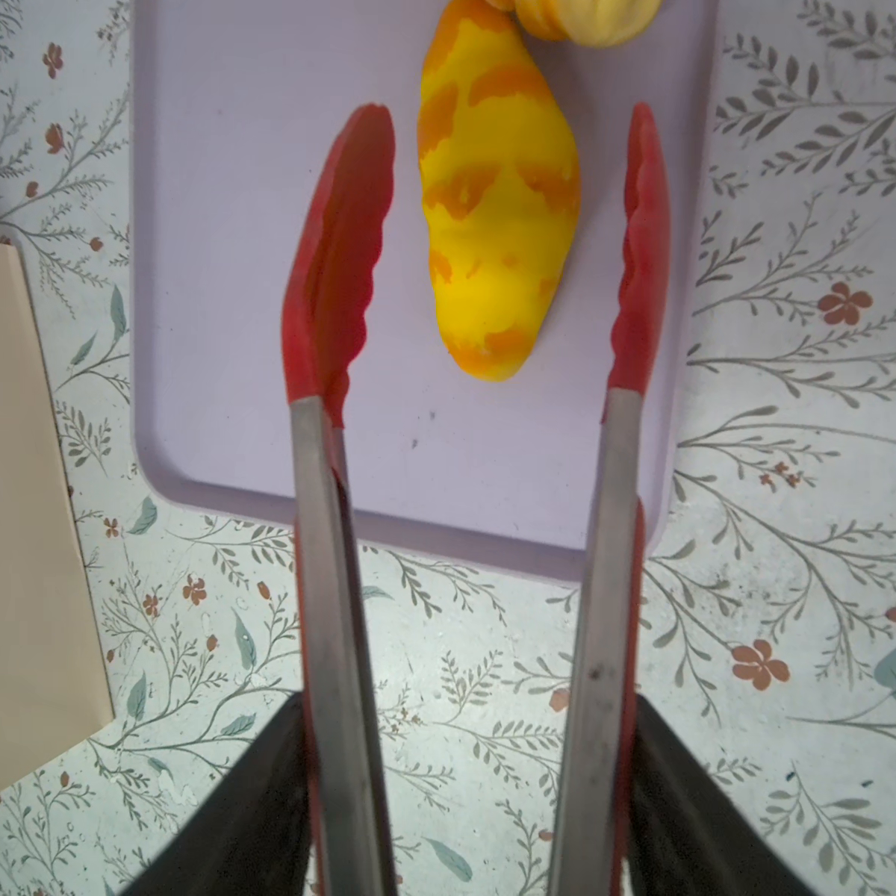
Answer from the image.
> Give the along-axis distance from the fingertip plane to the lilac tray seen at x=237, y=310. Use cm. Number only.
19.1
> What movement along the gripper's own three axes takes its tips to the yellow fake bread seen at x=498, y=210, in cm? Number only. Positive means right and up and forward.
[1.2, 7.5, 12.2]
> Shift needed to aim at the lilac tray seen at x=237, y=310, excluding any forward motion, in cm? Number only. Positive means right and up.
[-11.4, 2.7]
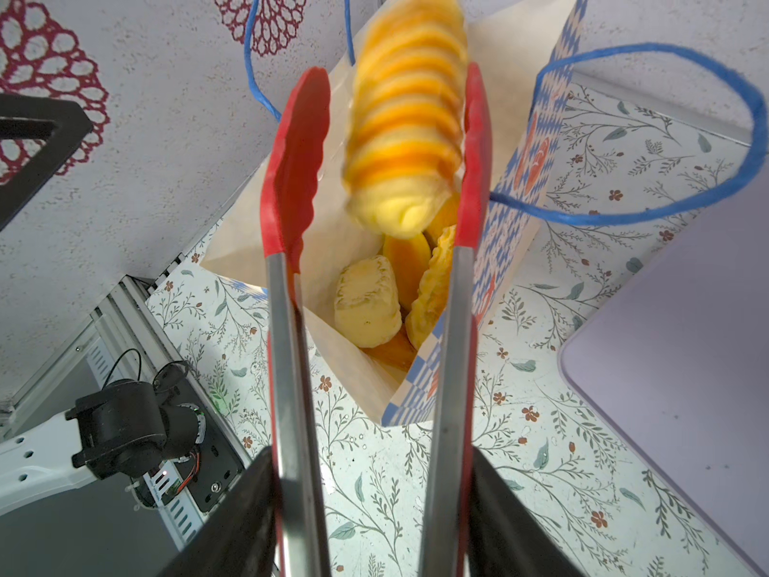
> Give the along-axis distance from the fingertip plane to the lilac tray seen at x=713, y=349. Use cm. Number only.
21.1
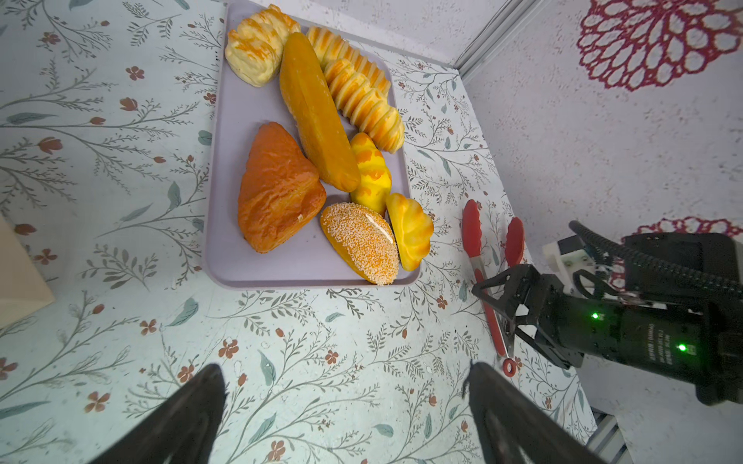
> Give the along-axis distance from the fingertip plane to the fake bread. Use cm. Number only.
27.1
